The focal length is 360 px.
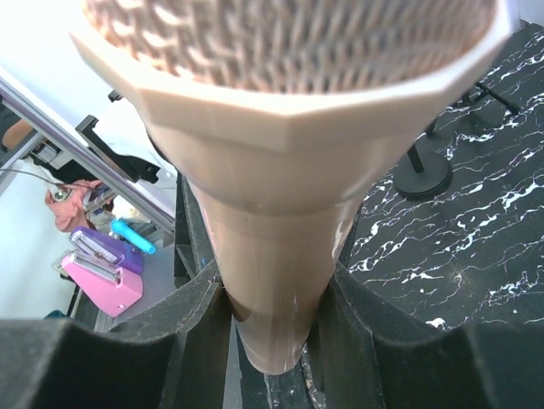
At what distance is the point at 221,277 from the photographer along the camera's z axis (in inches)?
4.31

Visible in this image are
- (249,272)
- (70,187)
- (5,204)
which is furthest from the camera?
(5,204)

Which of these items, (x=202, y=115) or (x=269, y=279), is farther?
(x=269, y=279)

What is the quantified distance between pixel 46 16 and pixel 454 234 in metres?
0.861

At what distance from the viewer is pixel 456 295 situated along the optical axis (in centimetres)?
52.0

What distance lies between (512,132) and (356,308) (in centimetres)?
71.8

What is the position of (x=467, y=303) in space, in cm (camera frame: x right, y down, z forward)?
(28.2, 14.3, 50.5)

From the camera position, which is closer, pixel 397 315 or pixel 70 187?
pixel 397 315

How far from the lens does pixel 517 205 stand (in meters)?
0.553

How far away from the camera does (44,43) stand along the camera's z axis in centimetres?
73.6

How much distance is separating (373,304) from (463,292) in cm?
51.2

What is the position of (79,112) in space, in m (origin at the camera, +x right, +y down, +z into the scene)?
(-0.440, -0.210, 0.827)

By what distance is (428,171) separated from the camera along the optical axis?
0.677m

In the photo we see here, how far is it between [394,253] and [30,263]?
2422 mm

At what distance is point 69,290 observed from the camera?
8.031 ft

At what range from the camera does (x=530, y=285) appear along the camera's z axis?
474mm

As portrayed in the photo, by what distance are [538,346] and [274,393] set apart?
2.060ft

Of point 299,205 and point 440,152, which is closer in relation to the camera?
point 299,205

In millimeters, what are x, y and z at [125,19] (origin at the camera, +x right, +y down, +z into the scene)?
(-19, -23, 46)

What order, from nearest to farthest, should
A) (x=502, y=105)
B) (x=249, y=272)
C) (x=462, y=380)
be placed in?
1. (x=462, y=380)
2. (x=249, y=272)
3. (x=502, y=105)

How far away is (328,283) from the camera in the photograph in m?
0.106

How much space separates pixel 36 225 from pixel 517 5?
274.2 centimetres

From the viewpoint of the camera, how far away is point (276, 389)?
1.929ft
